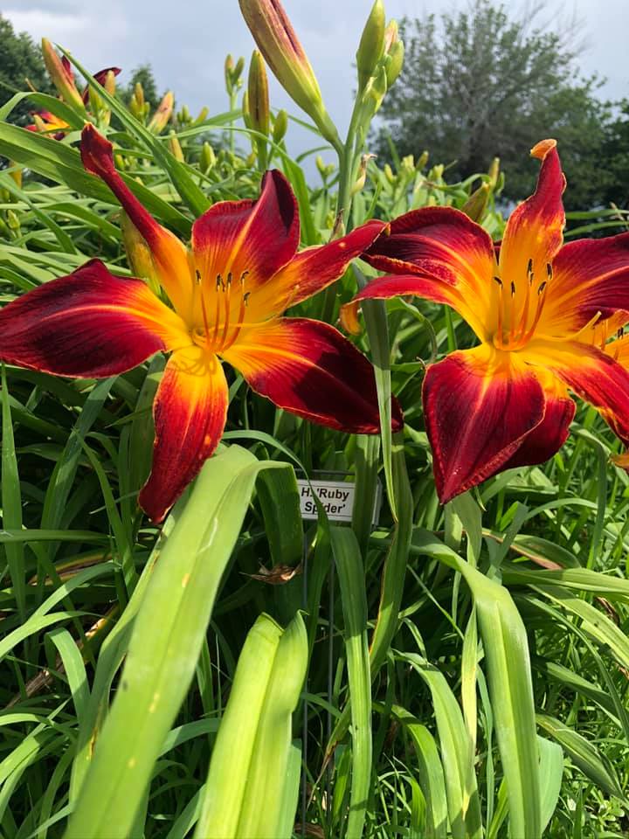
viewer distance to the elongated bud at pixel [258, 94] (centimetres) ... 60
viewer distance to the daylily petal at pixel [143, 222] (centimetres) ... 46
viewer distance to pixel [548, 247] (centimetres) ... 51
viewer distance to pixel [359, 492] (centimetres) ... 50
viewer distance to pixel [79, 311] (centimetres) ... 43
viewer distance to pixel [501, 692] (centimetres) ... 40
